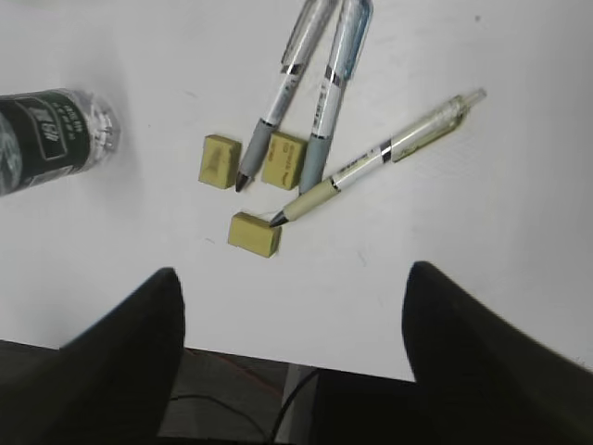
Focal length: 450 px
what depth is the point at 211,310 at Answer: About 0.347 m.
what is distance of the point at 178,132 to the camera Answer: Close to 0.305 m.
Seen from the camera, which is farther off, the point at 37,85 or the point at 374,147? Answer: I'd go with the point at 37,85.
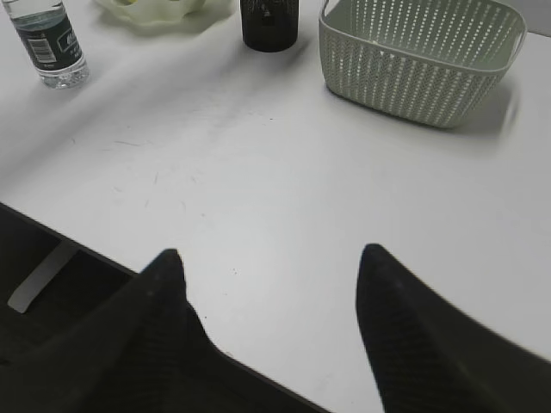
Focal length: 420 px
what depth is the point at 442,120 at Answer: About 0.463 m.
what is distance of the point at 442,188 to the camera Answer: Close to 0.425 m.
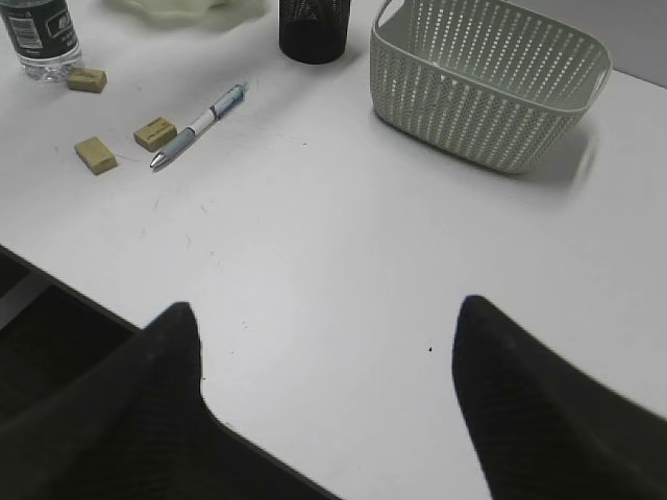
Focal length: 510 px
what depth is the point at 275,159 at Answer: About 0.472 m.
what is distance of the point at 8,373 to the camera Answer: Close to 1.014 m.
